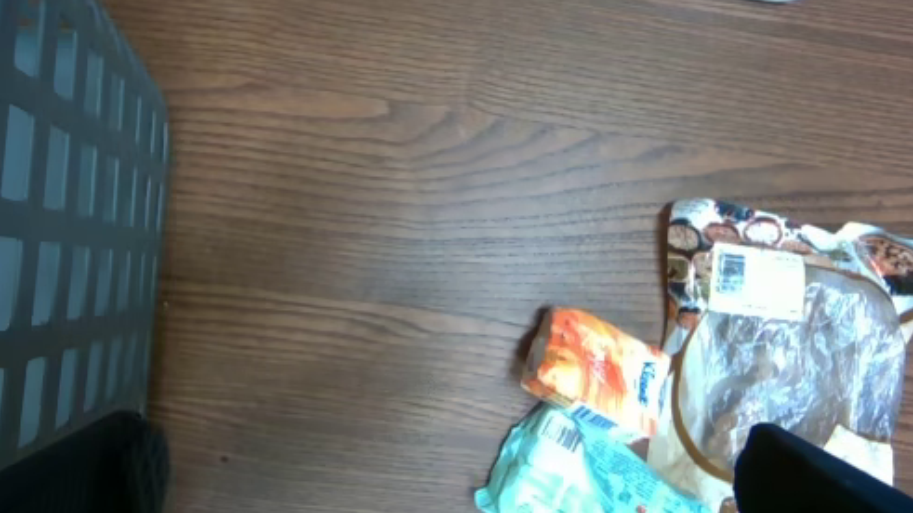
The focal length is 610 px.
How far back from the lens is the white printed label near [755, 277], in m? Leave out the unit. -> 0.34
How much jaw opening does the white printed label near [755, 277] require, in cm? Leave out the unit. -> 5
